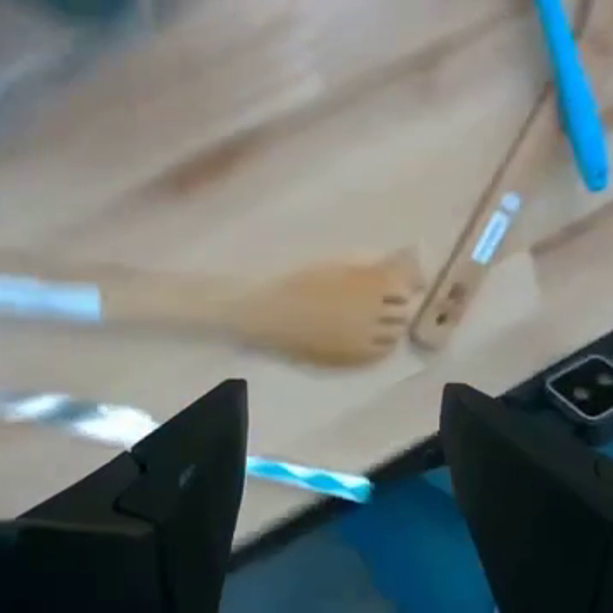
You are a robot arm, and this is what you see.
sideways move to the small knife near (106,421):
4.3in left
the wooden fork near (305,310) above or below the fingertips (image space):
above
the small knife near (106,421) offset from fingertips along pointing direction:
6.2in
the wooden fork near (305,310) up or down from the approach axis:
down
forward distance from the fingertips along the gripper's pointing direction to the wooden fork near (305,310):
7.2in
